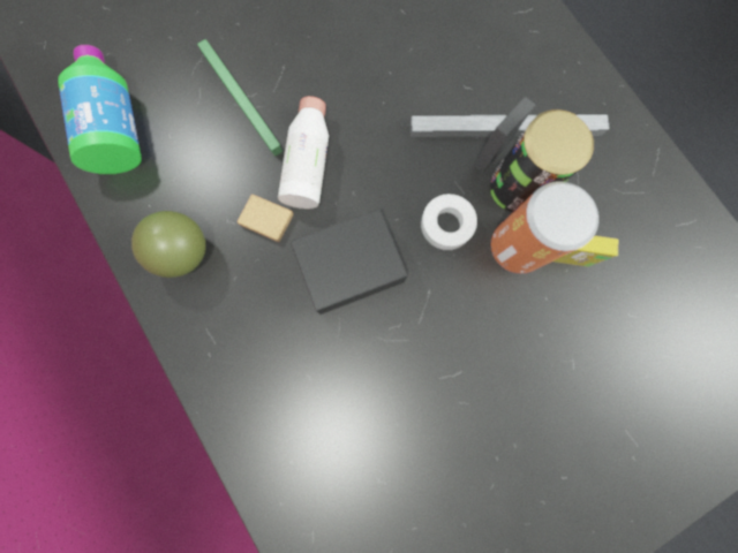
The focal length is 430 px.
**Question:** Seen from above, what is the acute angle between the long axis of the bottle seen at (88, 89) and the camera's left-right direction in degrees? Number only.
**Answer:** 75

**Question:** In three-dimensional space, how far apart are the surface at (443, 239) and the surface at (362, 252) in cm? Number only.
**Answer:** 10

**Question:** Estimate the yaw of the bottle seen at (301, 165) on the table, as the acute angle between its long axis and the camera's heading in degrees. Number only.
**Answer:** 3

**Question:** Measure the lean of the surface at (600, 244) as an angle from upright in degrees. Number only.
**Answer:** 90

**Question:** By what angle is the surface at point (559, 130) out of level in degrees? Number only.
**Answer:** 0

